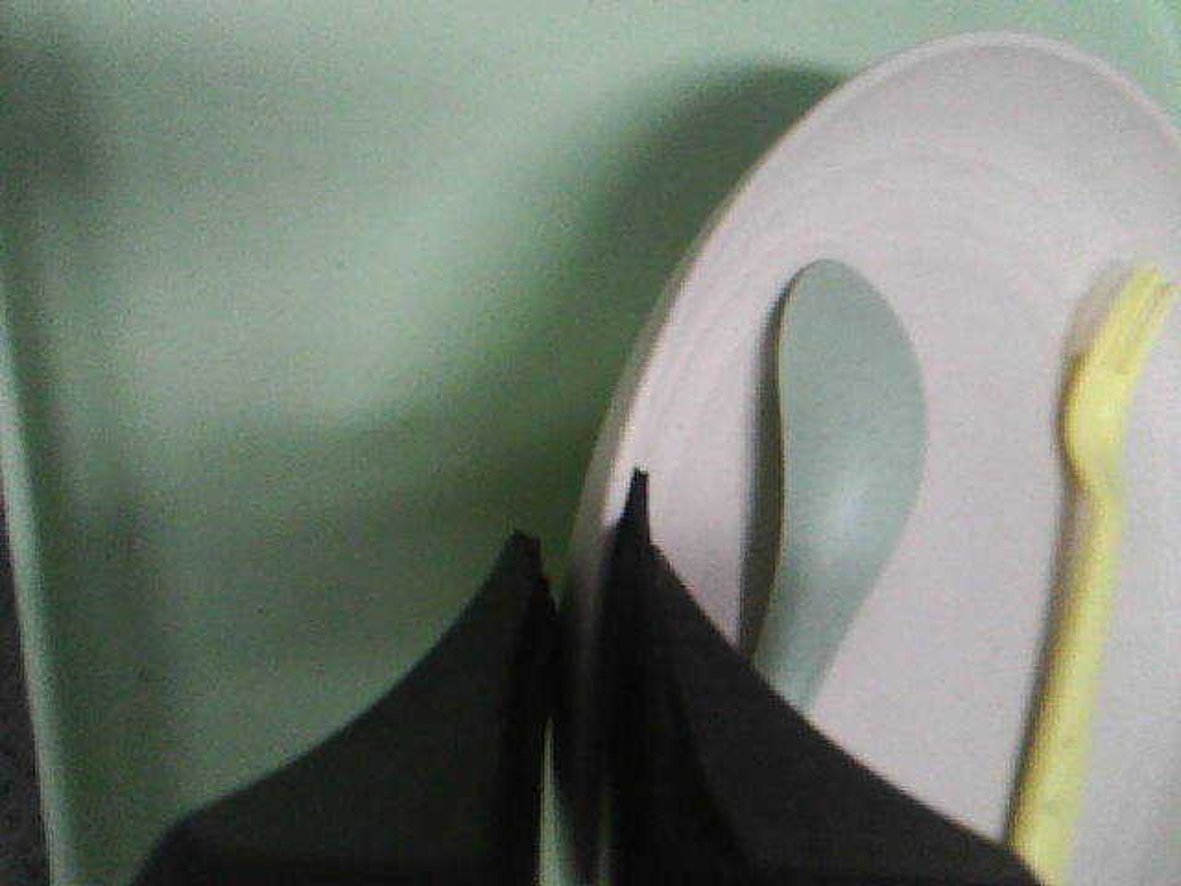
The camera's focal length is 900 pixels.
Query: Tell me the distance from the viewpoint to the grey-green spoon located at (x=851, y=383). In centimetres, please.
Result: The grey-green spoon located at (x=851, y=383) sits about 18.6 centimetres away.
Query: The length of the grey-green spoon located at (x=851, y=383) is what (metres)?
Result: Approximately 0.081 metres.
